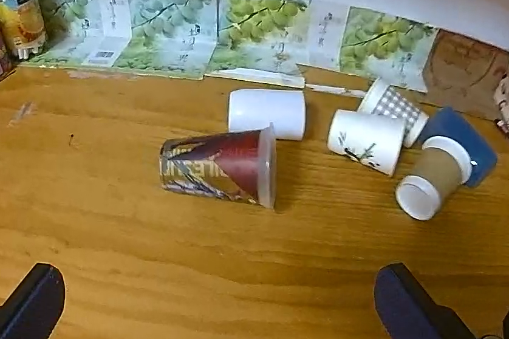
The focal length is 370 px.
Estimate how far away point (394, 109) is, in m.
0.426
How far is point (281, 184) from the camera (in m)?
0.414
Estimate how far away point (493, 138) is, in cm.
47.0
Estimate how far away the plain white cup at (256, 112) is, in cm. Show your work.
True span ≈ 9.0 cm
Edges: (228, 111), (305, 115)
Span in the image = √((305 - 228)² + (115 - 111)²) = 77 px
Depth = focal length × true span / span in the image = 370 × 9.0 / 77 = 43.2 cm
